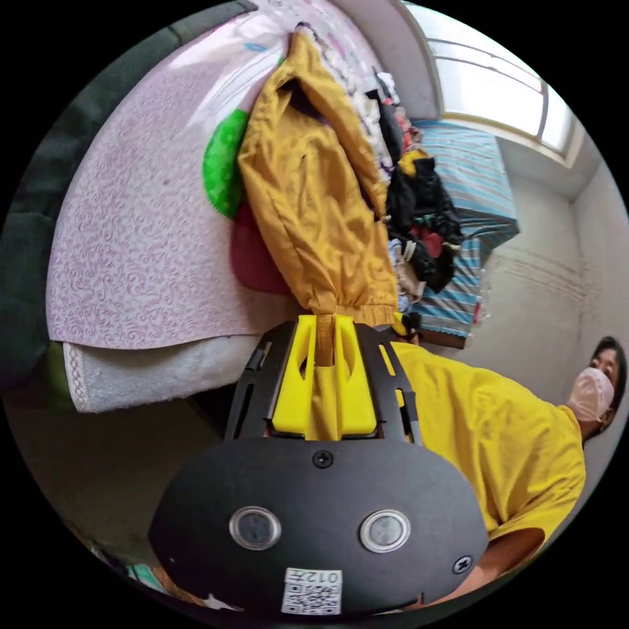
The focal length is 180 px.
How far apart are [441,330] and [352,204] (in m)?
1.475

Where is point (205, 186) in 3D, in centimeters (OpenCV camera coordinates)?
(-11.1, -13.2, 13.3)

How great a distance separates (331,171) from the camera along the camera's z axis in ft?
0.986

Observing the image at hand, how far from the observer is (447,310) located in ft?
4.469

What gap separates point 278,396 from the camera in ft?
0.236

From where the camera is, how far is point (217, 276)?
0.598ft

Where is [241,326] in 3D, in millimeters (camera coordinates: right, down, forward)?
(-99, 8, 227)

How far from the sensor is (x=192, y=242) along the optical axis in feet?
0.466

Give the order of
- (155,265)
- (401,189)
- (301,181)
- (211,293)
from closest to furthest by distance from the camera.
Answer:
(155,265) < (211,293) < (301,181) < (401,189)

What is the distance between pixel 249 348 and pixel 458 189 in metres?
2.019

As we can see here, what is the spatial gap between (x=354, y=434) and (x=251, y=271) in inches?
8.49

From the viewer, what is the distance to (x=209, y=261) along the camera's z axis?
0.167m

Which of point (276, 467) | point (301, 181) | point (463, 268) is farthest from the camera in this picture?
point (463, 268)

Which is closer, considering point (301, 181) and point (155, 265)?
point (155, 265)

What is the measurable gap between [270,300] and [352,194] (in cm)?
32.1

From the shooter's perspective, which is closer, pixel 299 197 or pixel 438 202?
pixel 299 197

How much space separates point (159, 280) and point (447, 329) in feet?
5.849

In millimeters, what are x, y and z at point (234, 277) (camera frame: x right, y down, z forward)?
(-101, -52, 207)

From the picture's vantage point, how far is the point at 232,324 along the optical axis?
21.4 cm

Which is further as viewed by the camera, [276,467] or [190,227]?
[190,227]

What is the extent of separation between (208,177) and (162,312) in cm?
13.9

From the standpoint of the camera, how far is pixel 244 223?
0.647 ft

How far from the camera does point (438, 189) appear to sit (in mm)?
833
